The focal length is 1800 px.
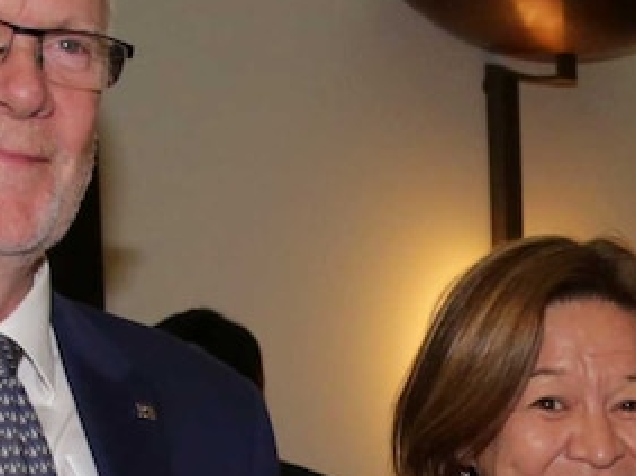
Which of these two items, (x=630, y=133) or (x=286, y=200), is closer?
(x=286, y=200)

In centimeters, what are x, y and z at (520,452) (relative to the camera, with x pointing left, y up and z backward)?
(-24, -25, -210)

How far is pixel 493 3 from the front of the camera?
15.3 ft

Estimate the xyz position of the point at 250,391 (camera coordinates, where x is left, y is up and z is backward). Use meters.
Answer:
(0.07, -0.17, -2.00)

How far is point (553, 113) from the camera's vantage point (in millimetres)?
5293

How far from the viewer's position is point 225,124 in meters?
4.40

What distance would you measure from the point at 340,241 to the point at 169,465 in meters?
2.84

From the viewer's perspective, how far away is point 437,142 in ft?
16.2

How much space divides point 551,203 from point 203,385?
134 inches

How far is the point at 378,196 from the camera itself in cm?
476

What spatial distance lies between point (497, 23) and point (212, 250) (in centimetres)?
100

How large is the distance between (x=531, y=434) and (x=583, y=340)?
0.13 meters

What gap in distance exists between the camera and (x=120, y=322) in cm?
199

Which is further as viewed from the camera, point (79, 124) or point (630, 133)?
point (630, 133)

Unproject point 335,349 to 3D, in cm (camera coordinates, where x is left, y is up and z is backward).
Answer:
(-5, -29, -462)

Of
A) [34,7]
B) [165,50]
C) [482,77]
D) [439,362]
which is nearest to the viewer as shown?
[34,7]

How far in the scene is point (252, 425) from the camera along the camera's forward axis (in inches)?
77.1

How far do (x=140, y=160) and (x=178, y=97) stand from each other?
0.20 metres

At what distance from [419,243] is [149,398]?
9.91 ft

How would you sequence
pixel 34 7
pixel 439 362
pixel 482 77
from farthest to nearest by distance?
pixel 482 77
pixel 439 362
pixel 34 7

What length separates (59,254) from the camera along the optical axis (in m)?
3.95

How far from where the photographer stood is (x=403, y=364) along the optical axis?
480 centimetres

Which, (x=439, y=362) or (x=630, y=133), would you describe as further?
(x=630, y=133)
